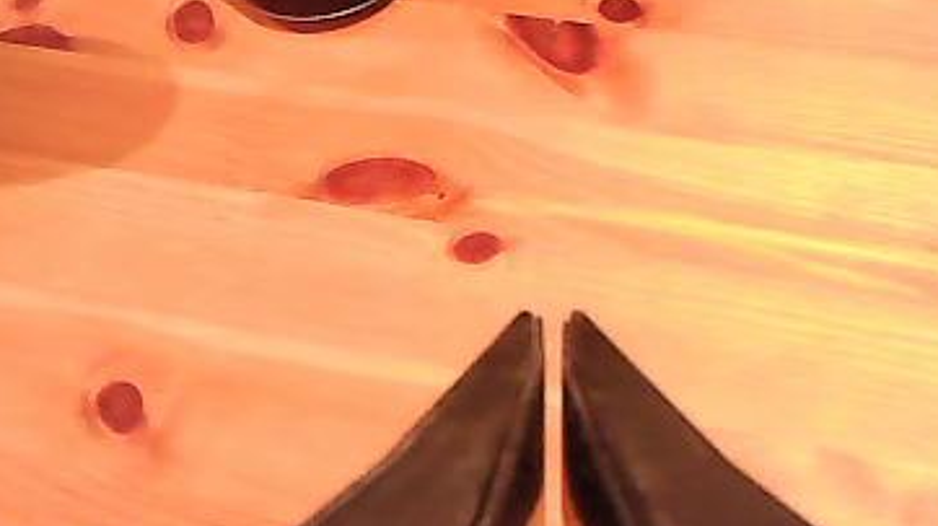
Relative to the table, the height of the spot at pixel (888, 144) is 0.0cm.
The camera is 26.4cm above the table.
